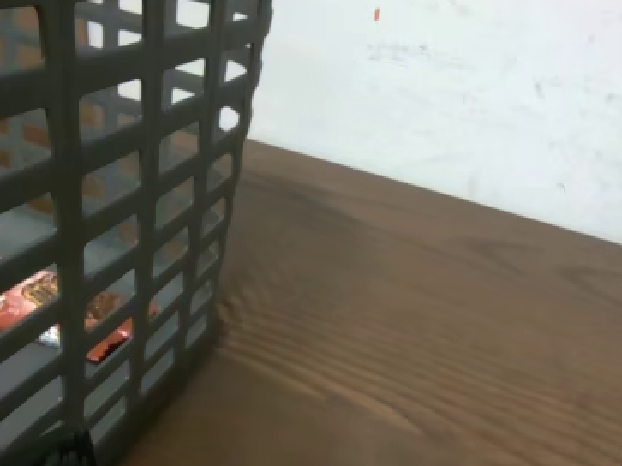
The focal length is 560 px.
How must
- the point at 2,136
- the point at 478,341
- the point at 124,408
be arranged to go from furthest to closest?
the point at 478,341
the point at 2,136
the point at 124,408

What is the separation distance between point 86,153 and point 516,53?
1.580 ft

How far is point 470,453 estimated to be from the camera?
0.998 feet

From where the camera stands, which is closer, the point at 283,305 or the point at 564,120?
the point at 283,305

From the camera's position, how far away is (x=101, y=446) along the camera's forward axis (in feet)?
0.792

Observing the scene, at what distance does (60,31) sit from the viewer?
0.439 feet

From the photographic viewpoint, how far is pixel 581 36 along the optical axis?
505 mm

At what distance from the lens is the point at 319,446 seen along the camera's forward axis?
0.298 m

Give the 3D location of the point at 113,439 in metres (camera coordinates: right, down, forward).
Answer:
(-0.088, 0.093, 0.253)

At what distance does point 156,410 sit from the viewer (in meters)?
0.303

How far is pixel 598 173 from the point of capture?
0.546m

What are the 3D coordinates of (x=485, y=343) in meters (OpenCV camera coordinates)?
(0.127, 0.080, 0.391)

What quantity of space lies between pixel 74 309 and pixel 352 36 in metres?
0.483

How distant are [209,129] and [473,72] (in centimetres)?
40.4

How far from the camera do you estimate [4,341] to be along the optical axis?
0.154 m

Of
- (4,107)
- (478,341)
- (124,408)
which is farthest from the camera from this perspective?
(478,341)

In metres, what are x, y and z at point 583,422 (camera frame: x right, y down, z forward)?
(0.173, 0.120, 0.333)

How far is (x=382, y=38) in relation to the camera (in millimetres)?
578

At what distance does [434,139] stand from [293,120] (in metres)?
0.164

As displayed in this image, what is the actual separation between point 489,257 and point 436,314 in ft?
0.379

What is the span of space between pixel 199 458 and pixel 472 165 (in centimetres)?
43.0

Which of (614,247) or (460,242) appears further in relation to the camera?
(614,247)

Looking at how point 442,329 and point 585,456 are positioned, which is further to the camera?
point 442,329
